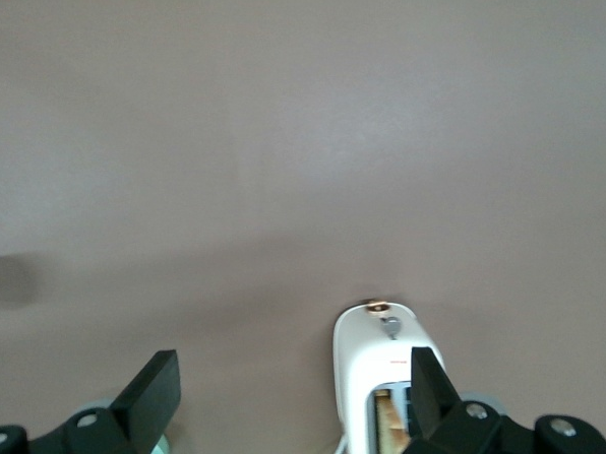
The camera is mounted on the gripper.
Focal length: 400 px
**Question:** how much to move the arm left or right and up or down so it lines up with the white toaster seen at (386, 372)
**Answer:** Right by 9.7 cm / down by 18.4 cm.

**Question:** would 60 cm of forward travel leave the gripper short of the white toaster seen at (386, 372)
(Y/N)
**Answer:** N.

